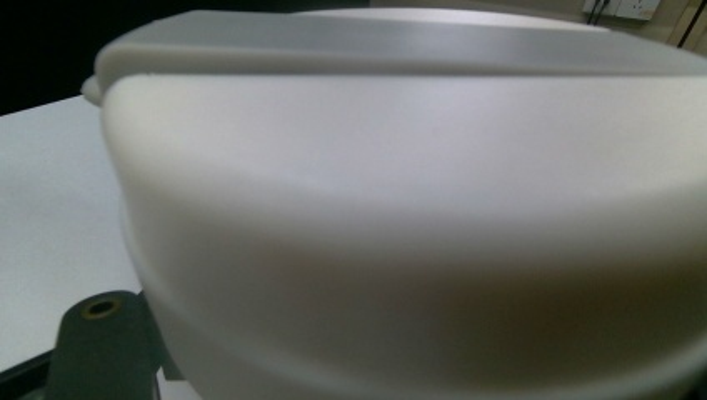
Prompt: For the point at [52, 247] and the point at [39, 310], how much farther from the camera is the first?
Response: By about 1.2 inches.

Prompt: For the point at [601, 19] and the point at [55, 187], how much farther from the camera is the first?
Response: By about 31.1 inches.

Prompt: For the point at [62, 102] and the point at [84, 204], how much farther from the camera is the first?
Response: By about 5.0 inches.

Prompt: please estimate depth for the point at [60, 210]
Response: 8.6 inches or so.

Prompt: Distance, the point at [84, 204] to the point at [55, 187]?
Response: Estimated: 1.3 inches.

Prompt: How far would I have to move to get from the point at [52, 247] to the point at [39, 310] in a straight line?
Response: I'd say 1.8 inches.

